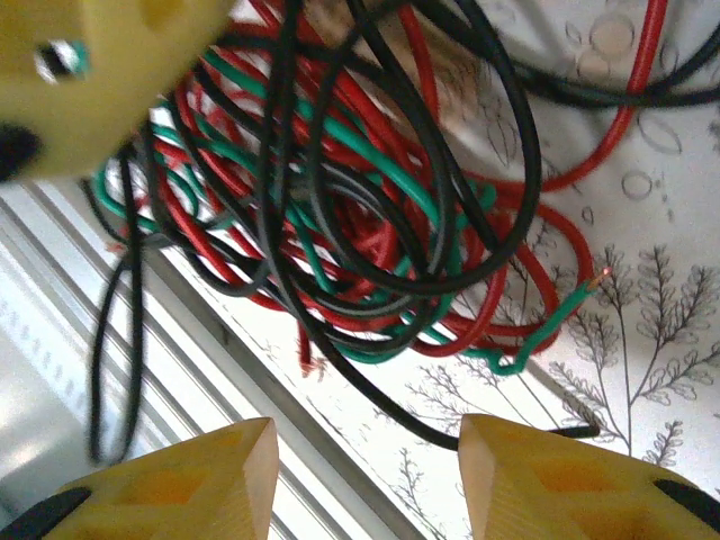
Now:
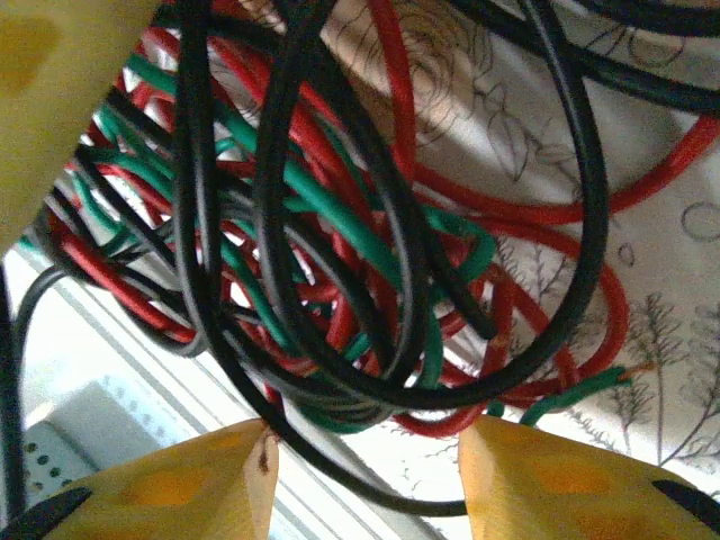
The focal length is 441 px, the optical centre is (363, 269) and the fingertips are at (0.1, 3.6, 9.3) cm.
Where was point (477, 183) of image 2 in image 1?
[480, 171]
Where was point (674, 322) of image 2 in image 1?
[625, 267]
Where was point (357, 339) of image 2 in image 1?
[401, 261]
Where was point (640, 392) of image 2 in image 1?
[608, 334]
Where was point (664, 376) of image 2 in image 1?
[624, 316]
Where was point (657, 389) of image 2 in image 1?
[620, 330]
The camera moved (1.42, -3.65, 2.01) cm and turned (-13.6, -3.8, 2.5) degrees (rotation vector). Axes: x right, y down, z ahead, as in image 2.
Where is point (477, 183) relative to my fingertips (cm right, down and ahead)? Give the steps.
In image 1: (480, 171)
Lens distortion: small
With the camera's turn undone = (480, 171) rotated by (13.6, 3.8, -2.5) degrees = (517, 43)
Disparity in y = 43 − 183 = -140 px
Pixels from centre = 43 − 269 = -226 px
Depth = (focal length × move down − pixels from centre × move ahead) ÷ disparity = (441 × (-3.65) − (-226) × 2.01) ÷ (-140) = (-1609.65 − (-454.26)) ÷ (-140) = -1155.39 ÷ (-140) = 8.3 cm
Right of the camera = (x − centre x) × depth ÷ focal length = (477 − 363) × 8.3 ÷ 441 = 2.1 cm
Down from the camera = (y − centre y) × depth ÷ focal length = (183 − 269) × 8.3 ÷ 441 = -1.6 cm
From the fingertips = (right, down, depth) − fingertips = (2.1, -1.6, 8.3) − (0.1, 3.6, 9.3) = (2.0, -5.2, -1.0) cm
Between the fingers? no
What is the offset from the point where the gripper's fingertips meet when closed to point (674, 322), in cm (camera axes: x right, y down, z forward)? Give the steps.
In image 1: (625, 267)
Lens distortion: small
With the camera's turn undone = (625, 267) rotated by (13.6, 3.8, -2.5) degrees = (674, 144)
Disparity in y = 144 − 322 = -178 px
Pixels from centre = 144 − 269 = -125 px
Depth = (focal length × move down − pixels from centre × move ahead) ÷ disparity = (441 × (-3.65) − (-125) × 2.01) ÷ (-178) = (-1609.65 − (-251.25)) ÷ (-178) = -1358.4 ÷ (-178) = 7.6 cm
Right of the camera = (x − centre x) × depth ÷ focal length = (674 − 363) × 7.6 ÷ 441 = 5.4 cm
Down from the camera = (y − centre y) × depth ÷ focal length = (322 − 269) × 7.6 ÷ 441 = 0.9 cm
From the fingertips = (right, down, depth) − fingertips = (5.4, 0.9, 7.6) − (0.1, 3.6, 9.3) = (5.3, -2.7, -1.7) cm
Between the fingers? no
